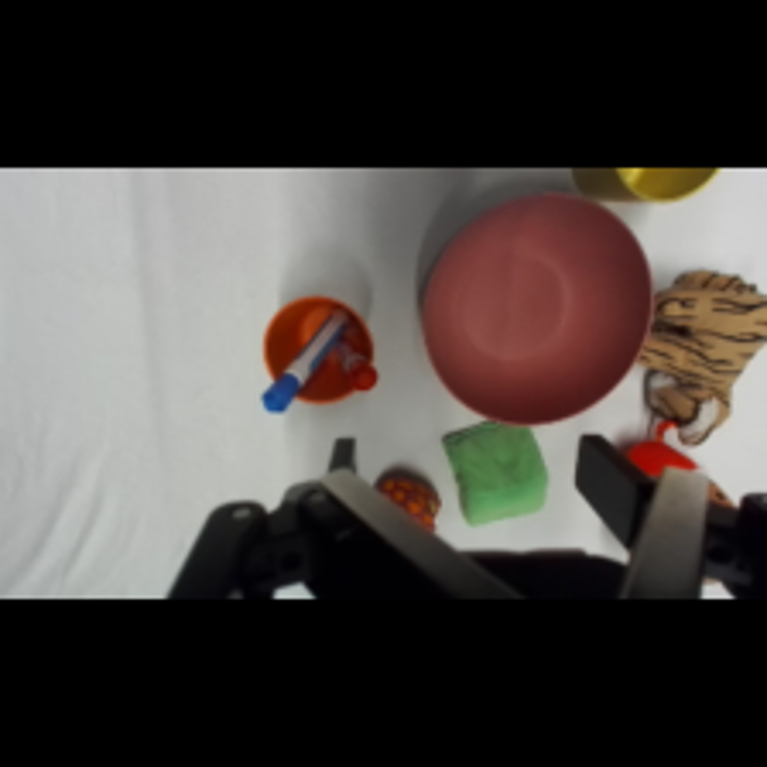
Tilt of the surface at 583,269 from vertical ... 33°
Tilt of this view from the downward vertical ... 15°
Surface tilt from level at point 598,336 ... 62°
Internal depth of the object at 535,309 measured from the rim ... 2.3in
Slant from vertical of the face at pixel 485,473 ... 48°
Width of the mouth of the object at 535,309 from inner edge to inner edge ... 6.2in
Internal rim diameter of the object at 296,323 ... 2.9in
